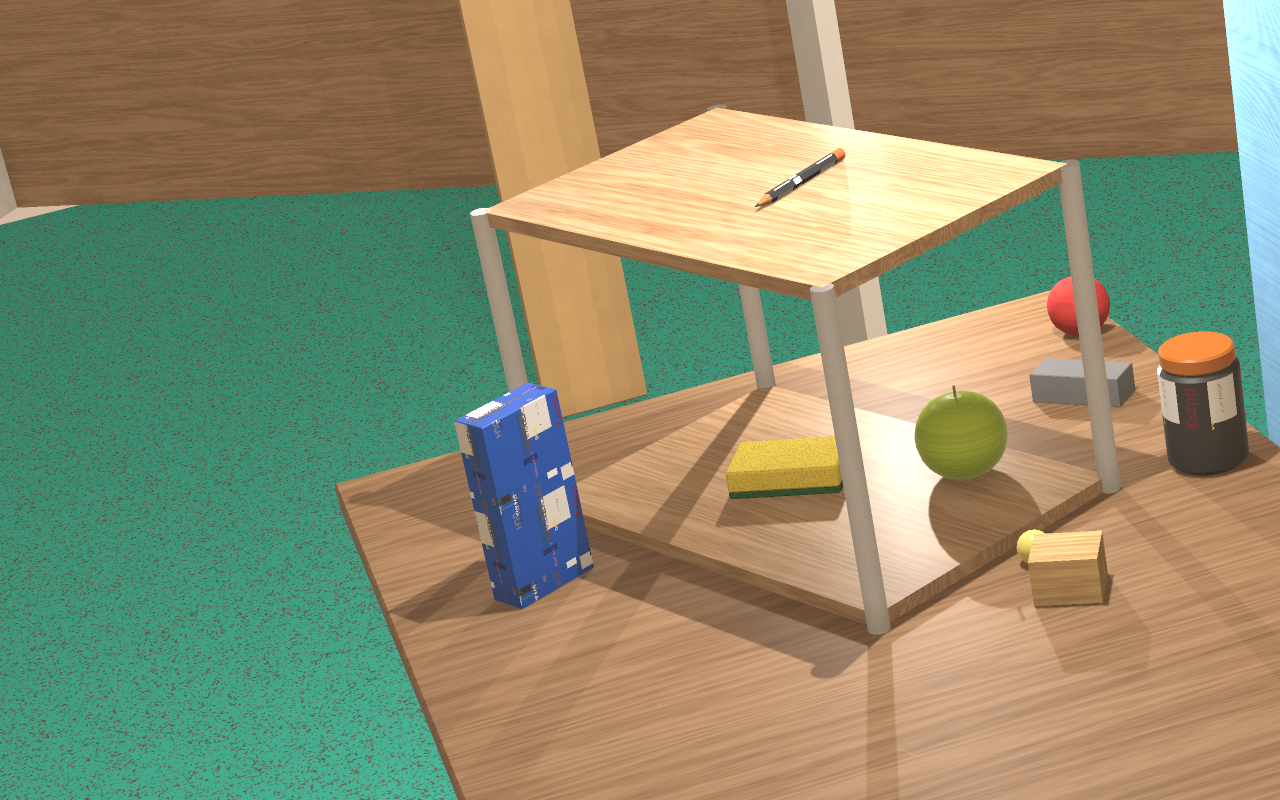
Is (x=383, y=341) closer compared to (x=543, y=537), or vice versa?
(x=543, y=537)

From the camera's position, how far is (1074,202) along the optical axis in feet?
7.617

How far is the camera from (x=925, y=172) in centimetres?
236.3

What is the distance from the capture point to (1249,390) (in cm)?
462.1

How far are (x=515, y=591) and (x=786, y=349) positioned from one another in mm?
2774

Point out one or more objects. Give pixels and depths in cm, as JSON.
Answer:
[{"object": "block", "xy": [1070, 382], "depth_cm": 260.1}, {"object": "box", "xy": [524, 494], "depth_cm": 240.4}]

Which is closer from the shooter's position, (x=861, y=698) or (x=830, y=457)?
(x=861, y=698)

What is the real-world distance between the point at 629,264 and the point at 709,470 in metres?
3.168

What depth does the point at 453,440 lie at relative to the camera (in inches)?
198.72

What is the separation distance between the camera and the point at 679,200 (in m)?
2.414

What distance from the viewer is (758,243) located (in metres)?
2.277

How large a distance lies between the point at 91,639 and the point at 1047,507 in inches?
98.97

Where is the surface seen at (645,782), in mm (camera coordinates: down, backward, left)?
(291, -2117, -4)

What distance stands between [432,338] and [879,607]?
336.2 cm

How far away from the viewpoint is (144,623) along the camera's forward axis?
457.3 cm

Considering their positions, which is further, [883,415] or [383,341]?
[383,341]

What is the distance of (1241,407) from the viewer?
2408 millimetres

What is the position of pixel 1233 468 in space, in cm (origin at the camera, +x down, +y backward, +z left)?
(6.0, -242.3, -51.6)
